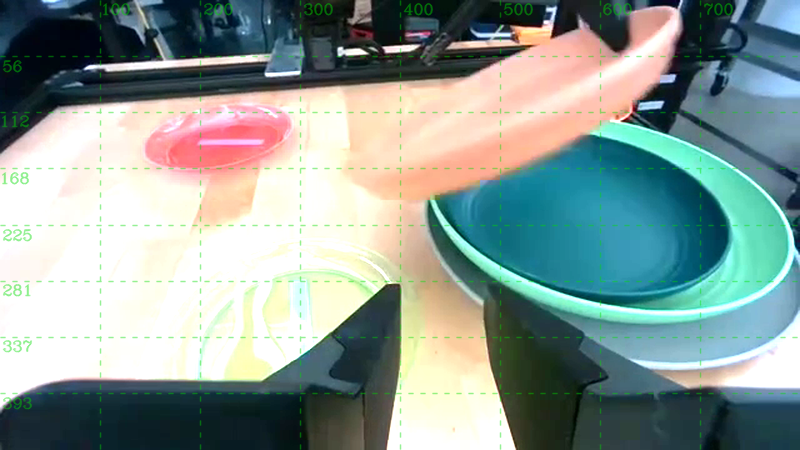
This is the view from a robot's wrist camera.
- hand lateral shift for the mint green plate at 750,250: right by 22.4 cm
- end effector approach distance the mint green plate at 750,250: 15.4 cm
